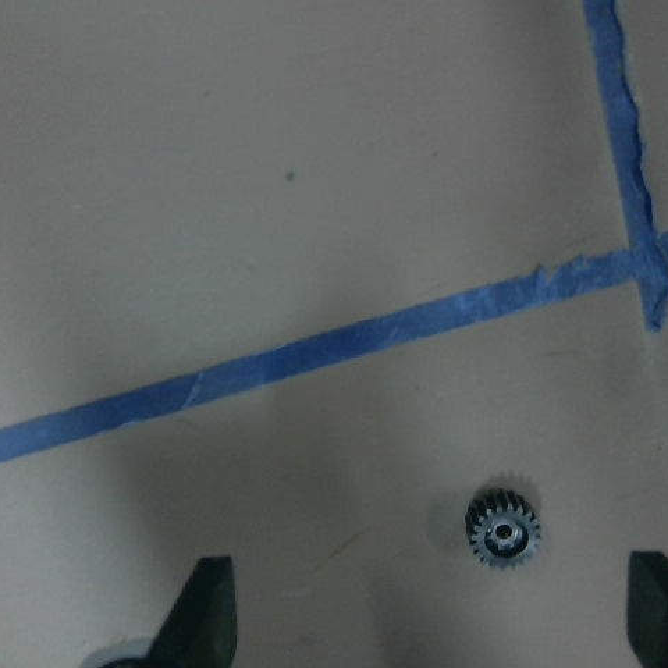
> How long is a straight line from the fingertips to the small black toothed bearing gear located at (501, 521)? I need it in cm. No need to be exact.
Around 4 centimeters.
